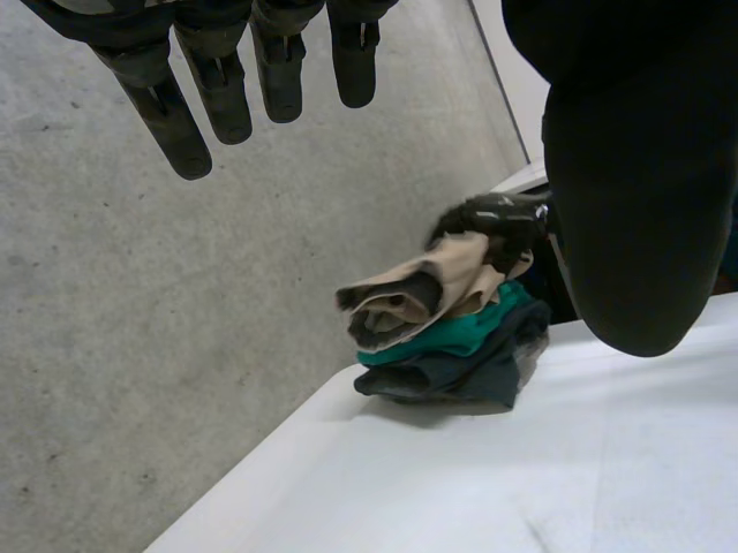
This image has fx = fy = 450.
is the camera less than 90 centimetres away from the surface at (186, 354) yes
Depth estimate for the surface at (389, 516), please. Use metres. 0.439 metres from the camera.
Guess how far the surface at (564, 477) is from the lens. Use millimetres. About 394 millimetres from the camera.
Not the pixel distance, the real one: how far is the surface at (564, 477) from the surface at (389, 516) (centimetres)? ~16.9 centimetres
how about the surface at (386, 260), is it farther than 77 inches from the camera no
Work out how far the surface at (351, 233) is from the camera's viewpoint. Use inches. It's about 43.6 inches away.
